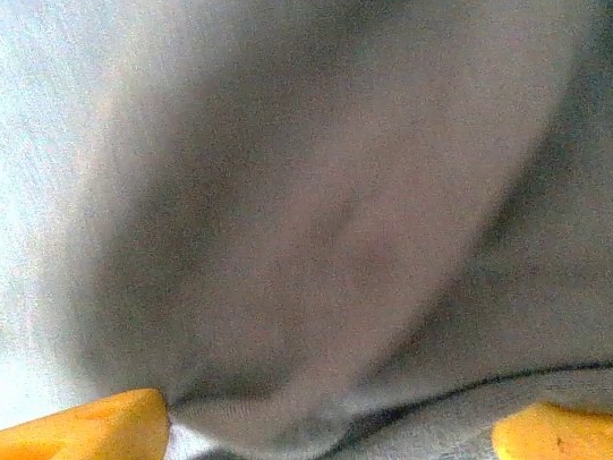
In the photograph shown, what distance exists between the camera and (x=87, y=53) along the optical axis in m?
0.099

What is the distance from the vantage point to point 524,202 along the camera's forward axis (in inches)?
3.12

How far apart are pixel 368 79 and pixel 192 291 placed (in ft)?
0.194

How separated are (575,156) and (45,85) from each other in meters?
0.112

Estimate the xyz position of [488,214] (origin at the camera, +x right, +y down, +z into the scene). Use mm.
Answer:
(34, -3, 80)

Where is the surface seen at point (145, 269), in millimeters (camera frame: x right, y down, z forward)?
(-36, 9, 102)

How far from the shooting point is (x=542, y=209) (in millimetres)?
79

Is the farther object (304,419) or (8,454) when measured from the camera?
(304,419)

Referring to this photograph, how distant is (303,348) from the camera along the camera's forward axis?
0.307 feet

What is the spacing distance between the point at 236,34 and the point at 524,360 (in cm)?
8.5

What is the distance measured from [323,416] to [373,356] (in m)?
0.018

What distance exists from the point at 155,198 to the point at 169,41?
0.033 m

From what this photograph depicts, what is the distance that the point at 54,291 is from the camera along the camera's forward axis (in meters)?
0.108

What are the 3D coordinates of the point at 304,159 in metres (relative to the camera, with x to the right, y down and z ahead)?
(0.000, -0.014, 0.090)

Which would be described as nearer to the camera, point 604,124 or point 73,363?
point 604,124

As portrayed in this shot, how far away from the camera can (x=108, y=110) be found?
0.100 metres

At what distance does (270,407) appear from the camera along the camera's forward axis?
95 mm

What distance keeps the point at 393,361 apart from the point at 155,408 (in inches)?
1.94

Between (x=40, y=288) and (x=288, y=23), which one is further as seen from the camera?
(x=40, y=288)

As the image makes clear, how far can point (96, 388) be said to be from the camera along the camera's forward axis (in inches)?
4.16

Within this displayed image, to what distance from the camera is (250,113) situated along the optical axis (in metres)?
0.091
